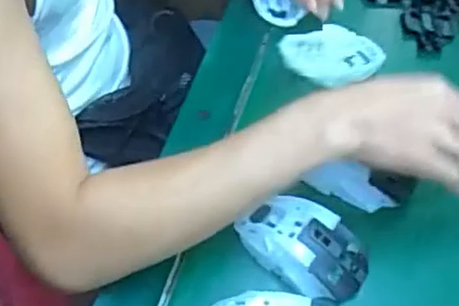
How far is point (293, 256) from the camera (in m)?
0.53
